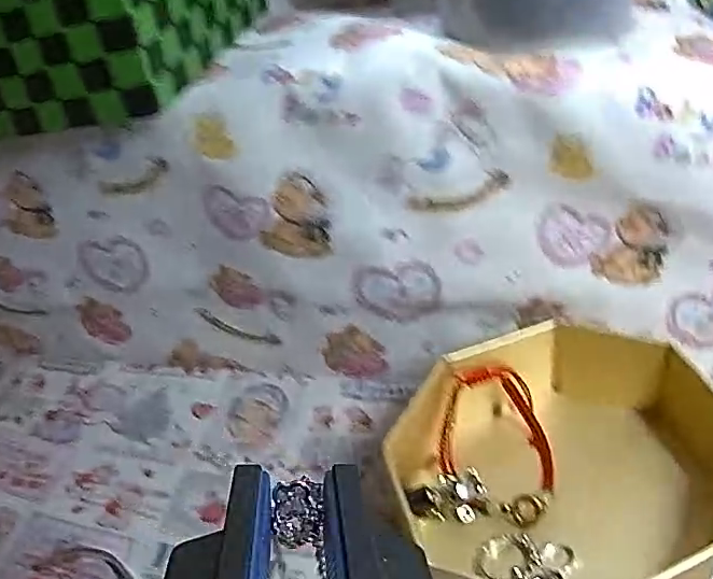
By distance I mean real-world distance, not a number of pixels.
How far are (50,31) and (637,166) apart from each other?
0.207 meters

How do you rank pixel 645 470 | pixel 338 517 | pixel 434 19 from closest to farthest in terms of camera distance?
pixel 338 517, pixel 645 470, pixel 434 19

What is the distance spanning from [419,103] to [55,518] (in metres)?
0.221

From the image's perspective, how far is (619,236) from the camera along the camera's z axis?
0.770ft

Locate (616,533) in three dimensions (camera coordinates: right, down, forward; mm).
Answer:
(94, 85, 211)

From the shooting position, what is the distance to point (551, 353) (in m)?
0.262

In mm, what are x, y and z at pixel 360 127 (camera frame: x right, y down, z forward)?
(2, -57, 229)

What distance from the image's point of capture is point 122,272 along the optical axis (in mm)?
295

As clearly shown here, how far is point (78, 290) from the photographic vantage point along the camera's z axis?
0.308 metres

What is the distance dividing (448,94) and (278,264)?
10.1cm

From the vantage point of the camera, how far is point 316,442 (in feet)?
0.889

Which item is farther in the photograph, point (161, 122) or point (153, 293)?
point (153, 293)

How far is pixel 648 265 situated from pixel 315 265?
133 millimetres

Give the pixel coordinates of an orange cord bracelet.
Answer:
[495,423]

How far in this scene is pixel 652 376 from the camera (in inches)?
9.56

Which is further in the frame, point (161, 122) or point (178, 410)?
point (178, 410)

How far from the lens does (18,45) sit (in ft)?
0.672

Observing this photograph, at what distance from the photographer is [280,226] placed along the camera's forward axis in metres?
0.259
